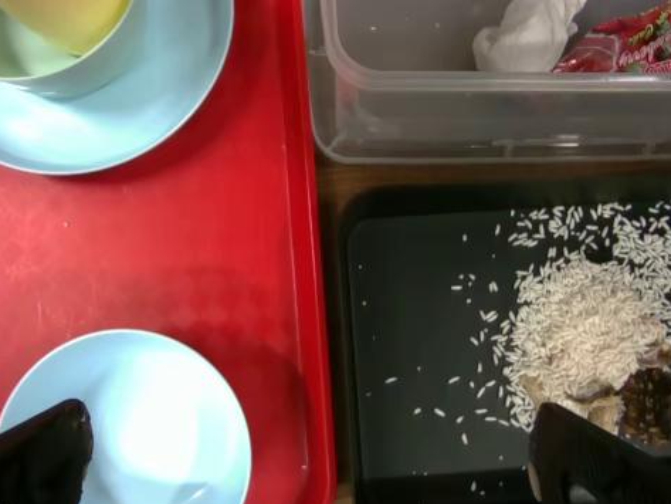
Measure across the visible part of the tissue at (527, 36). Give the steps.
Real size: about 4.7 cm
Edges: (475, 36), (569, 36)
Size in pixels = 569 - 475 = 94 px
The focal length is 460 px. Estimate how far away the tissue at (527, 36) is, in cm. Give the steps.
Distance from the camera = focal length * real size / size in pixels = 460 * 4.7 / 94 = 23.0 cm
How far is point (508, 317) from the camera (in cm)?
26.1
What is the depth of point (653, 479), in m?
0.063
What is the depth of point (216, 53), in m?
0.259
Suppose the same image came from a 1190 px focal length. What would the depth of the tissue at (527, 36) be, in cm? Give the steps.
Distance from the camera = focal length * real size / size in pixels = 1190 * 4.7 / 94 = 59.5 cm
